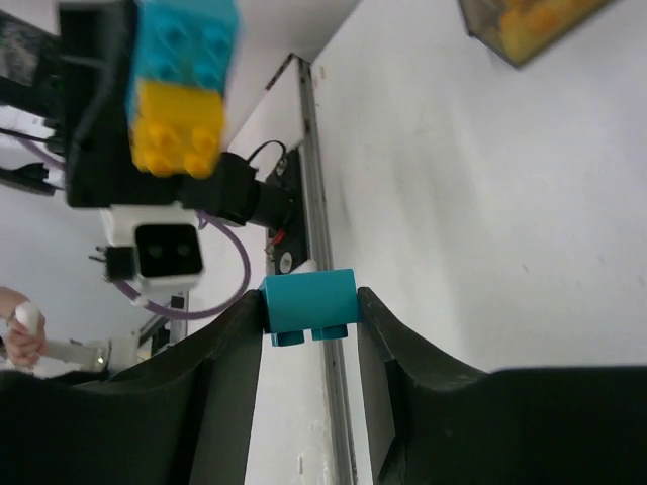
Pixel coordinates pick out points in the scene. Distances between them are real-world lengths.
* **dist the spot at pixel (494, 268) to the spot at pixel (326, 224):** 24.9 centimeters.
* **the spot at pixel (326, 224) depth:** 51.7 centimeters.
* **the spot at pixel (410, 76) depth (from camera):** 44.1 centimeters.
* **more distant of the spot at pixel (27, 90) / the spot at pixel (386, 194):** The spot at pixel (386, 194).
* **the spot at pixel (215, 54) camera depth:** 13.6 centimeters.
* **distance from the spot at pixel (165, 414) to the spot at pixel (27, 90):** 28.9 centimeters.
